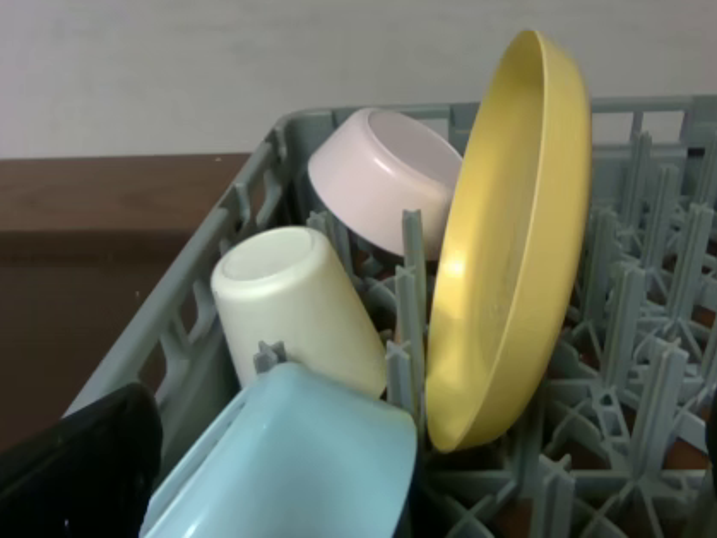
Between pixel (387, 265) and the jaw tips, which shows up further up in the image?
Pixel (387, 265) is further up in the image.
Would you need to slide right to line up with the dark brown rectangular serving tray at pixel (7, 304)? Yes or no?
No
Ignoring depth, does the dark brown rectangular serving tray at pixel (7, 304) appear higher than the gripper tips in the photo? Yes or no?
Yes.
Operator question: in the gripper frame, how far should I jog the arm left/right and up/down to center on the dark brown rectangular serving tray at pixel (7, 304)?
Move 30.8 cm left and 14.9 cm down.
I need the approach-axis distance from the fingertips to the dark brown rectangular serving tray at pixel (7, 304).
27.1 cm ahead.
